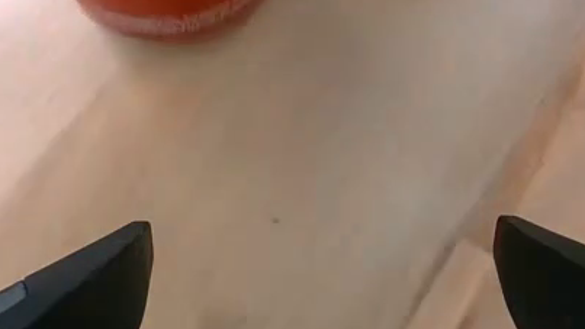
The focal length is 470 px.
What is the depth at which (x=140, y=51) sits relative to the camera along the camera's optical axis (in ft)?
0.452

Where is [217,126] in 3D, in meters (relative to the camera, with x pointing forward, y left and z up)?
(0.132, 0.021, 0.011)

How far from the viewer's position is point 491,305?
26.6cm

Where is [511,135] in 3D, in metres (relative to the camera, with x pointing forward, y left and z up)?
(0.137, -0.063, 0.008)

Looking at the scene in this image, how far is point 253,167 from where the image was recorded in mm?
129

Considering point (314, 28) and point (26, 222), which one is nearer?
point (26, 222)

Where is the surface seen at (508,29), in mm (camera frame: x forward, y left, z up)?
(146, -66, 41)

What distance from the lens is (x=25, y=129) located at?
0.422ft

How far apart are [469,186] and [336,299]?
0.049 m

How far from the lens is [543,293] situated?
0.292 feet

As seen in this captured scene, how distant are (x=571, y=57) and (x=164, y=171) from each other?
12.6cm

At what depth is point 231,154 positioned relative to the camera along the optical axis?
130 mm

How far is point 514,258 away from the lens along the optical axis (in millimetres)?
97

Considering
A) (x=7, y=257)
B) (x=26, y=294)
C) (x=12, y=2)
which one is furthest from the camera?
(x=12, y=2)

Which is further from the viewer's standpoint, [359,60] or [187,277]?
[359,60]

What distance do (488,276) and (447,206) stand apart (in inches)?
6.48

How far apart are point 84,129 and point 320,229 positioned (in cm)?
7.1

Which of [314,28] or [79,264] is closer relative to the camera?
[79,264]

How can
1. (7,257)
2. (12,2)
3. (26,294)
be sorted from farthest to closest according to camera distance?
(12,2) > (7,257) > (26,294)

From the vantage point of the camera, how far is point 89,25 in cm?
13.9

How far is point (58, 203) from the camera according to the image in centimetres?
12.3

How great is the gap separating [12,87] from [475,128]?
134 mm

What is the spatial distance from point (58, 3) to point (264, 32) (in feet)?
0.211
